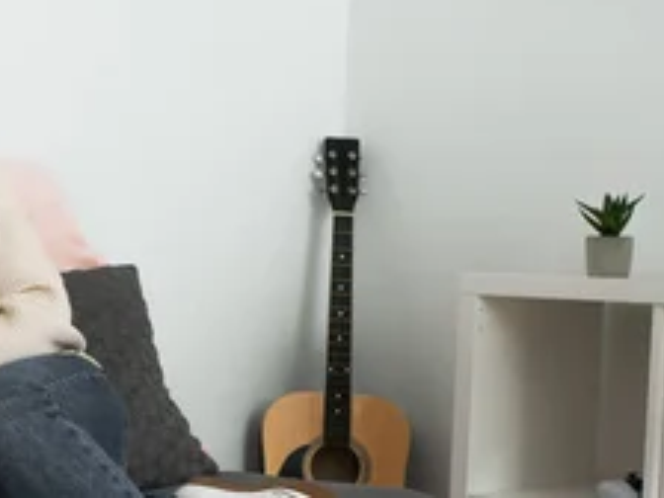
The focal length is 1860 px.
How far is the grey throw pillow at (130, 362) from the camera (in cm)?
214.5
